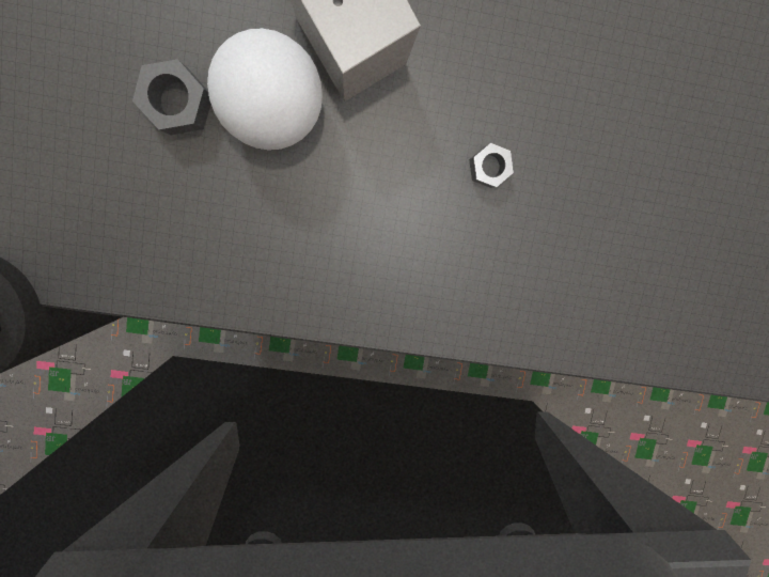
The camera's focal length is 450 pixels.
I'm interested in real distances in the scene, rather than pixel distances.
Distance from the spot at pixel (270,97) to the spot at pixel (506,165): 16.1 cm
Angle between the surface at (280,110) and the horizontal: 37 deg
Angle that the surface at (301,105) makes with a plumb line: 39 deg
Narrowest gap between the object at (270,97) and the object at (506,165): 10.7 cm
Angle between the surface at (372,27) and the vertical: 90 deg
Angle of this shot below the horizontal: 80 deg
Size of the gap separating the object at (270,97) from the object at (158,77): 1.0 cm
